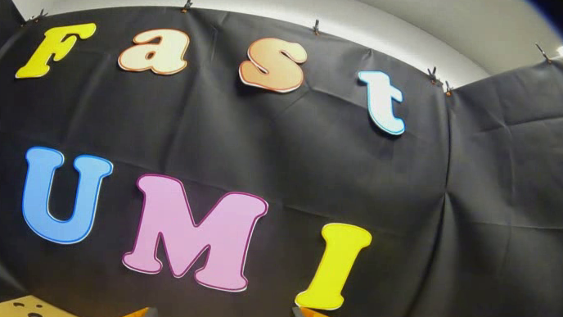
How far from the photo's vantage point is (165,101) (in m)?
0.745

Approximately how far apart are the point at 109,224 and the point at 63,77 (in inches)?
25.49

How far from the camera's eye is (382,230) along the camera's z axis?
0.825 meters

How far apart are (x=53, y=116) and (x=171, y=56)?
0.476 meters

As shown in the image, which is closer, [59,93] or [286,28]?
[59,93]

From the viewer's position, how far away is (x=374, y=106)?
93.1 cm

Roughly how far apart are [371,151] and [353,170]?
0.111m

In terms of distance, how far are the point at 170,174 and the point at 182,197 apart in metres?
0.088

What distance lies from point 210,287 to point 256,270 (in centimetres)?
15.4

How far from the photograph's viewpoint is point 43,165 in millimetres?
591

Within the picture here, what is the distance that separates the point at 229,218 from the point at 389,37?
1289 mm

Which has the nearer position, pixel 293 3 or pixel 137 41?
pixel 137 41

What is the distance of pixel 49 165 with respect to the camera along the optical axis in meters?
0.598

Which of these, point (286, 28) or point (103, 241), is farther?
point (286, 28)

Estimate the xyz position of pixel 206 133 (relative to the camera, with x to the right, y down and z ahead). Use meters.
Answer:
(-0.219, -0.087, 0.755)

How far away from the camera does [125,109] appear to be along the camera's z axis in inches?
27.78

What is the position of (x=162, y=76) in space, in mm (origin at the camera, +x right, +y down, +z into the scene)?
(-370, -321, 762)

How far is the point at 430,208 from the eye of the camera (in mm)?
891

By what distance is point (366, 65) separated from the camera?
0.996 meters

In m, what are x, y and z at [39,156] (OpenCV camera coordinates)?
(-0.781, -0.051, 0.593)

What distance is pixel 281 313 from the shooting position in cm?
71.1
